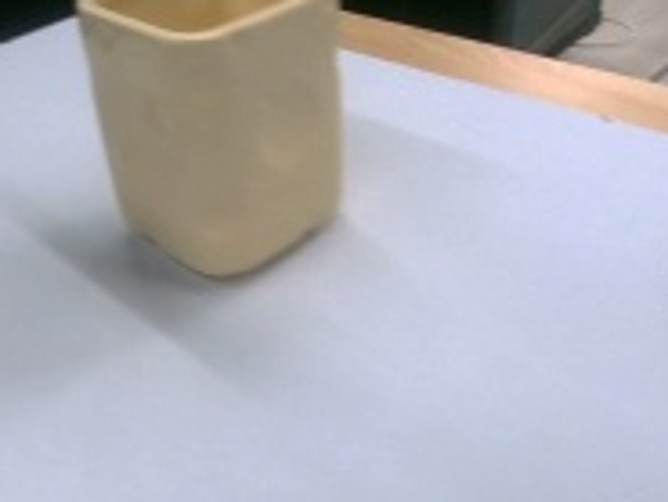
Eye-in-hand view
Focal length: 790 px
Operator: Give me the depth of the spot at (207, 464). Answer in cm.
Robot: 25.6 cm.
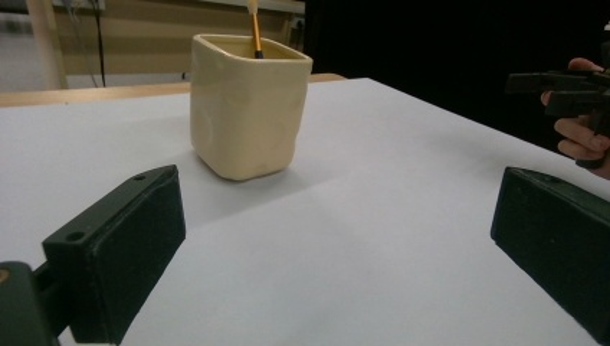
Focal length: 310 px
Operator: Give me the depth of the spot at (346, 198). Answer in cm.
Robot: 30.2 cm.
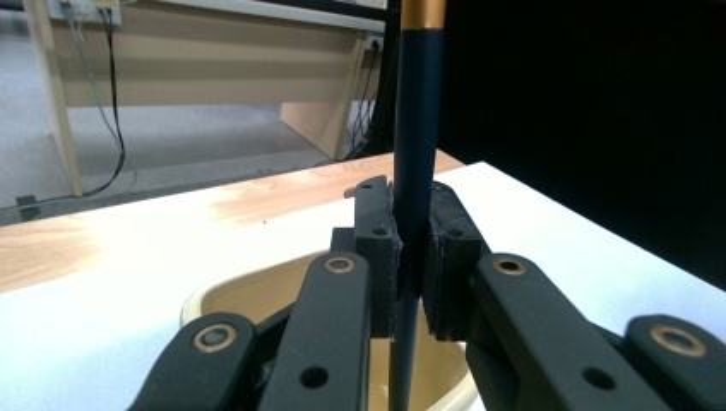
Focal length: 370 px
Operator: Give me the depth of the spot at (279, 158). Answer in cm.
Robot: 193.3 cm.
